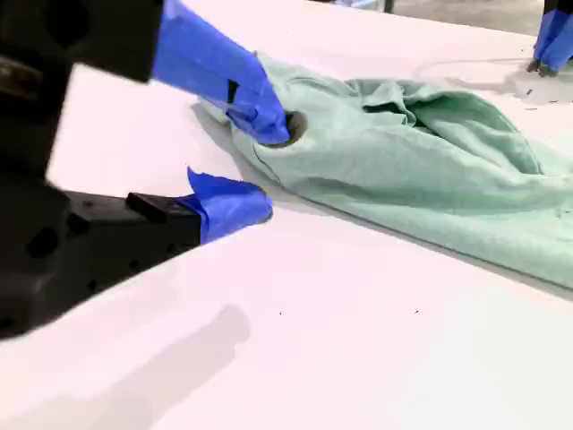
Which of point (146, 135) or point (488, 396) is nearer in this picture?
point (488, 396)

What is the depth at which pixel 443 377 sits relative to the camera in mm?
122

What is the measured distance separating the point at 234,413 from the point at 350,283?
0.207 ft

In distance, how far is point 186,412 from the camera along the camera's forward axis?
113 mm

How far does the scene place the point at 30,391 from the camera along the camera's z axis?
118 mm

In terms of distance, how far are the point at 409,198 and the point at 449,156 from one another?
0.03 meters

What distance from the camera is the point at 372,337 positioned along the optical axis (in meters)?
0.13

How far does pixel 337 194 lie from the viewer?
0.613 ft

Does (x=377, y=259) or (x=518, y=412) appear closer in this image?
(x=518, y=412)

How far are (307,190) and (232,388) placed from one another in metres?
0.10

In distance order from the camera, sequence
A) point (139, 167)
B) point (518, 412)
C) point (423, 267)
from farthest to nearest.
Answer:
point (139, 167), point (423, 267), point (518, 412)

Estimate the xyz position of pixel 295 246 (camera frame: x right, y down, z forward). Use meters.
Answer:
(-0.005, 0.019, 0.168)

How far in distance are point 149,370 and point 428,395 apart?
8.6cm

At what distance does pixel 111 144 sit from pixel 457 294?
219 mm

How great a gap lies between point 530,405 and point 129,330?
12.9 centimetres

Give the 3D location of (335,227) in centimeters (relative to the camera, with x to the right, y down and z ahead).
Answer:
(1.3, 1.0, 17.8)

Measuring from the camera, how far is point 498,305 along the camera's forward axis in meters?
0.14

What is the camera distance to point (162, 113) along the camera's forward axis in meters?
0.28

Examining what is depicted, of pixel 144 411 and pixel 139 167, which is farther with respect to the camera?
pixel 139 167

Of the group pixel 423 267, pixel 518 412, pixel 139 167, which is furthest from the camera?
pixel 139 167

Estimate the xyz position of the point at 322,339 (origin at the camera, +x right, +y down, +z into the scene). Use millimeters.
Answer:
(5, 50, 132)

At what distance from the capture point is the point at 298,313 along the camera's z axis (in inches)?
5.54

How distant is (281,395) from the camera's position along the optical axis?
0.384 ft
